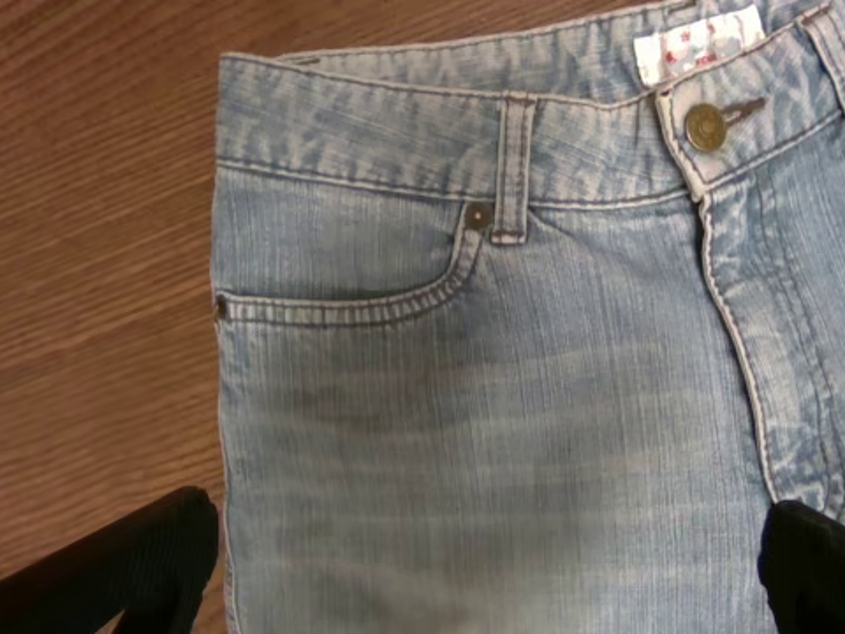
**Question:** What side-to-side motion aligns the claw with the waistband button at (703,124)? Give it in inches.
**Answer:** right 3.1

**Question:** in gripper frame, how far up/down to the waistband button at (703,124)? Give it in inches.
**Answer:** up 1.7

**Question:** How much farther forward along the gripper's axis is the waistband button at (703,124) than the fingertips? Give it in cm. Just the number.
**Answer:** 15.6

